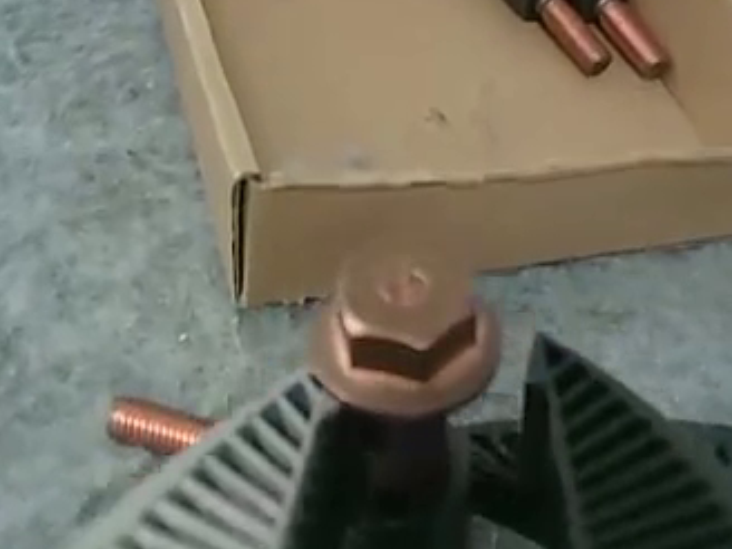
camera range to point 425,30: 0.36 m
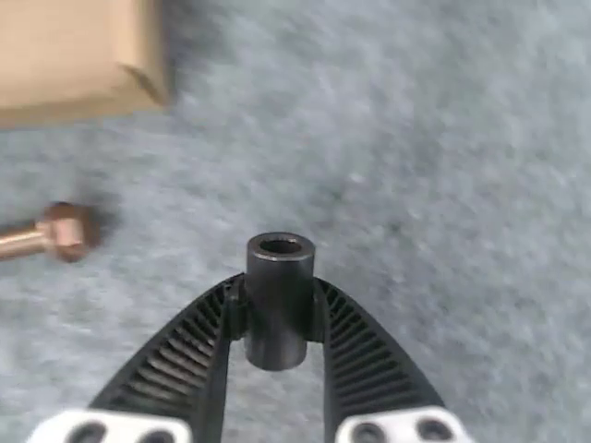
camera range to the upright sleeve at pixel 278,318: 0.12 m
